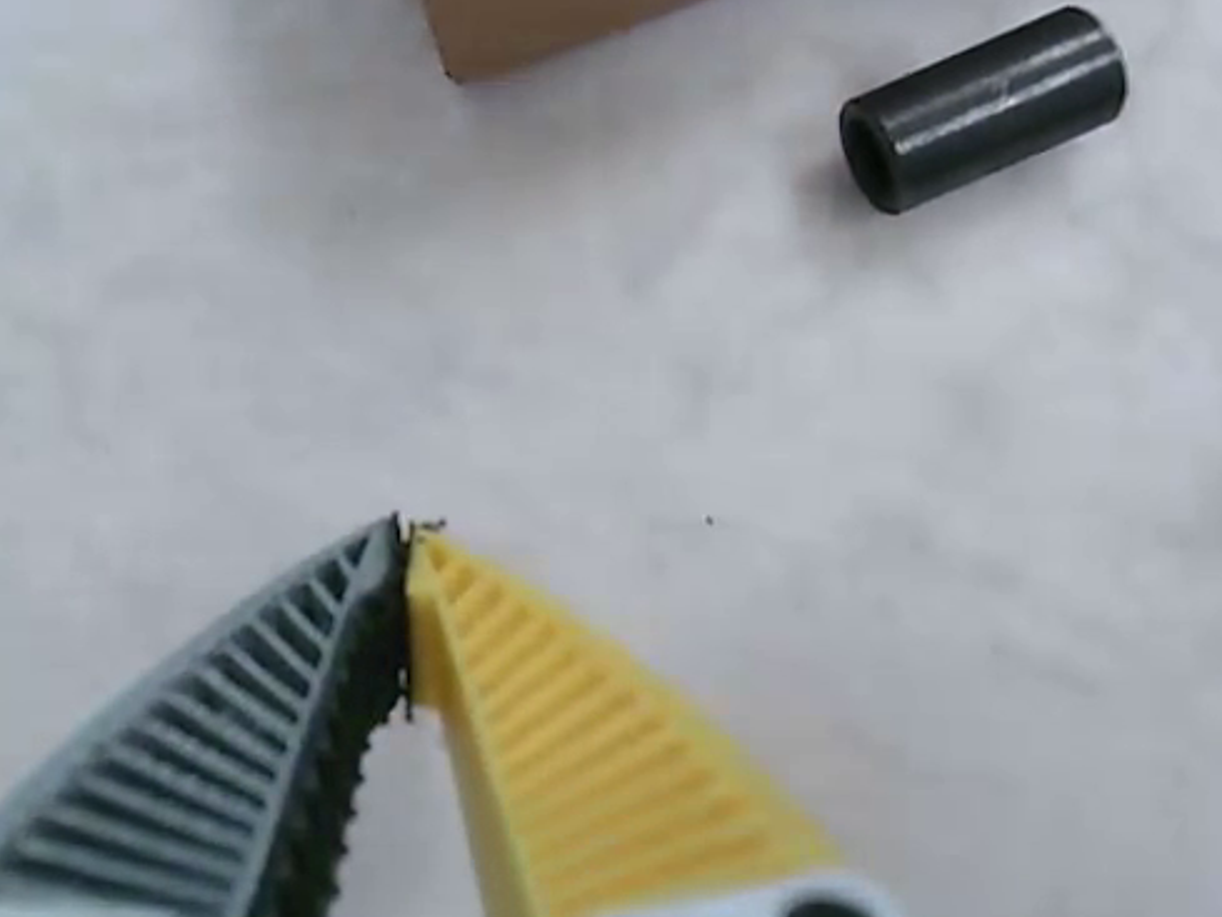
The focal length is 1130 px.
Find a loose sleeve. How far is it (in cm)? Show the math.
Location: (983, 106)
Opposite edges: (960, 53), (1009, 166)
Span in pixels = √((1009 − 960)² + (166 − 53)²) = 123 px
Actual span ≈ 1.7 cm
Distance = focal length × actual span ÷ span in pixels = 1130 × 1.7 ÷ 123 = 15.6 cm
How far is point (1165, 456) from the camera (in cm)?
15.2
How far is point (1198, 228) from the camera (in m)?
0.16
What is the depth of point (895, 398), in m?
0.16
